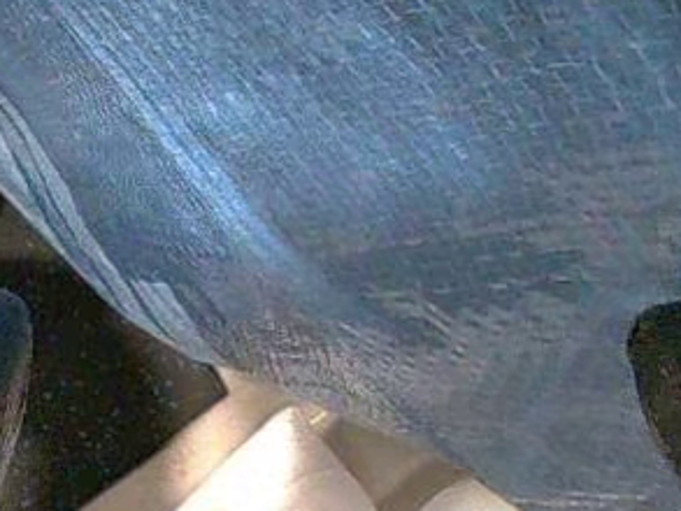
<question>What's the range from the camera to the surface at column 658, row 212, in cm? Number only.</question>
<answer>10.0</answer>
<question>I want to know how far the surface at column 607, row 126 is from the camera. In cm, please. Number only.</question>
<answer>9.3</answer>
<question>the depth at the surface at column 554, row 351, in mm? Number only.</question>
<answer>136</answer>
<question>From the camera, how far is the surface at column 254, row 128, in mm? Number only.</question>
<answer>129</answer>
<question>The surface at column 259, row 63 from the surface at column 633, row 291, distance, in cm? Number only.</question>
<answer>5.2</answer>
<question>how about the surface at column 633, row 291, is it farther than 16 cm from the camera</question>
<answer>Nope</answer>
